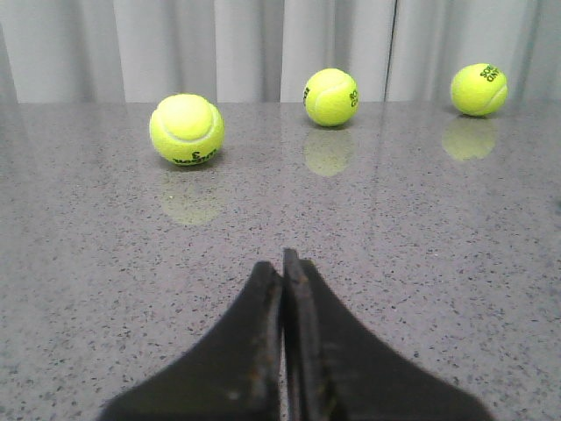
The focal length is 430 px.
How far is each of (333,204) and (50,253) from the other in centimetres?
20.9

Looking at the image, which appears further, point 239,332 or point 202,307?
point 202,307

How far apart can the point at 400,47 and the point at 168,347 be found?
54.5 centimetres

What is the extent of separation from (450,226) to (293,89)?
390 mm

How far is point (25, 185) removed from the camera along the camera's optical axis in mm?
399

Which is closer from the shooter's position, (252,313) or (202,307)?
(252,313)

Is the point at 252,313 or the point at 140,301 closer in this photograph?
the point at 252,313

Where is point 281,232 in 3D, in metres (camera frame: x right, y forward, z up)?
(0.000, 0.311, -0.030)

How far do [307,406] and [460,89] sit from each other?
55.1cm

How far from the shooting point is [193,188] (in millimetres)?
384

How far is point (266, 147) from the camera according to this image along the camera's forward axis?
1.560 ft

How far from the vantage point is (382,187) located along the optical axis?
0.38m

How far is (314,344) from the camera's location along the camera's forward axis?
3.06 inches

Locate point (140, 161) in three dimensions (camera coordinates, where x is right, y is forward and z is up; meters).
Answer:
(-0.145, 0.444, 0.030)

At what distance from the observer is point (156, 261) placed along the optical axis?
0.28 m

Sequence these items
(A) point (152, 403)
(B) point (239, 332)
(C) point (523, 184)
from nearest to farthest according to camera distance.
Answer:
(A) point (152, 403)
(B) point (239, 332)
(C) point (523, 184)

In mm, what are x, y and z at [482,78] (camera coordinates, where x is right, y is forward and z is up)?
(248, 534, 139)

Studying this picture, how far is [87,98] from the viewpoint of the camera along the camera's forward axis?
655mm

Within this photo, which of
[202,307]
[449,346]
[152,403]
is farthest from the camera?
[202,307]

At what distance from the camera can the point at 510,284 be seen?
252 mm

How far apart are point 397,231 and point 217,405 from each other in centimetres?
26.8

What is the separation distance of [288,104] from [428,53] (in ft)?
0.71

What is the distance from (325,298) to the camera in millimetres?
95
